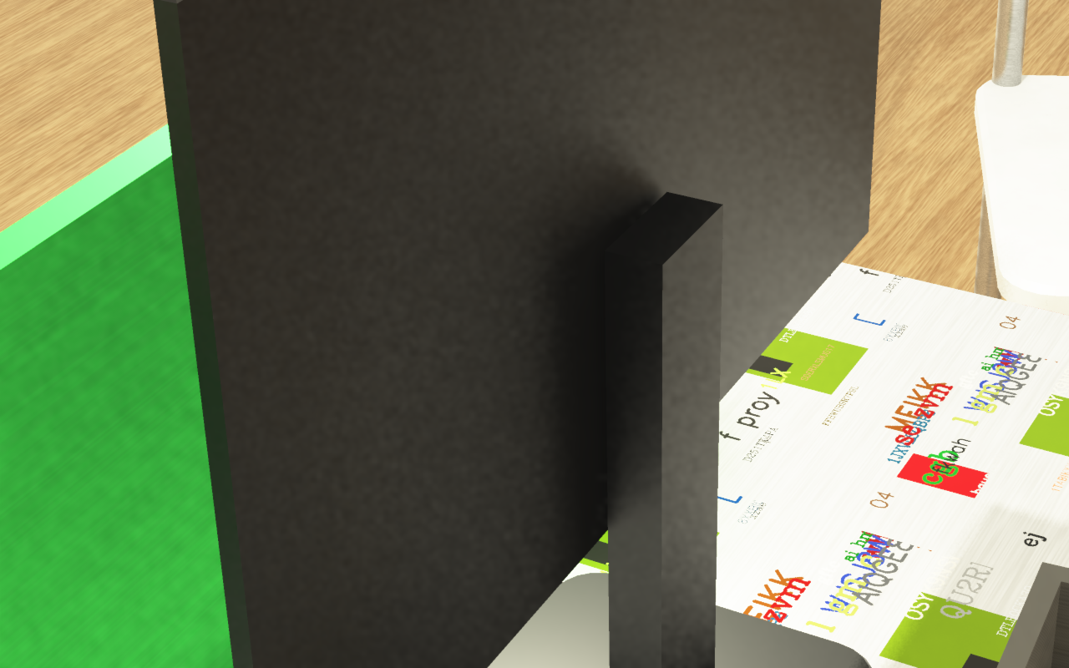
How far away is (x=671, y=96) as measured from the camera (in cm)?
91.0

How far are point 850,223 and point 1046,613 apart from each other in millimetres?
233

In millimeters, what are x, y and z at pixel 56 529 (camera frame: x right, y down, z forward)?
(-199, 82, 952)

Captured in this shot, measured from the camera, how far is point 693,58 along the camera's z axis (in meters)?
0.92

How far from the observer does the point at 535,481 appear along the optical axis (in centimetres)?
88.0

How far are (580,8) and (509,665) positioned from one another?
1.276 ft

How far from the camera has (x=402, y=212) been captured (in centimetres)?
74.0

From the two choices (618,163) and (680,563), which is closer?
(618,163)

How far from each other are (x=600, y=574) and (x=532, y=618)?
49mm

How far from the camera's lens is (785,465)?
1.25 m

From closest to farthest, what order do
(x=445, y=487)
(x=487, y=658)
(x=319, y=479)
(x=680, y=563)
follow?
1. (x=319, y=479)
2. (x=445, y=487)
3. (x=487, y=658)
4. (x=680, y=563)

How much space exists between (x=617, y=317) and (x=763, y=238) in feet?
0.54

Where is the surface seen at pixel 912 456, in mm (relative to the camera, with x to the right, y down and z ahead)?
(207, 67, 1253)

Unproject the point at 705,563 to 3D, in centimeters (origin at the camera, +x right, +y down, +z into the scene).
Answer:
(7.4, 10.0, 99.3)

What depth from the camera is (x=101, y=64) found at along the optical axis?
3.40m

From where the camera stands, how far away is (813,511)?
1211 millimetres

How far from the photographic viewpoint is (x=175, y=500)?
102.6 cm

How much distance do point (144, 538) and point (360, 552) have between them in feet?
0.88

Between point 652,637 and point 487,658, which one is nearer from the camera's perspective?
point 487,658

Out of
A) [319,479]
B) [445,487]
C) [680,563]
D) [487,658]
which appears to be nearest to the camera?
[319,479]

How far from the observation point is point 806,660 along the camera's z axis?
1090mm

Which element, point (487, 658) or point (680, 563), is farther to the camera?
point (680, 563)

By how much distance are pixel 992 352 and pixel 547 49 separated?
610mm
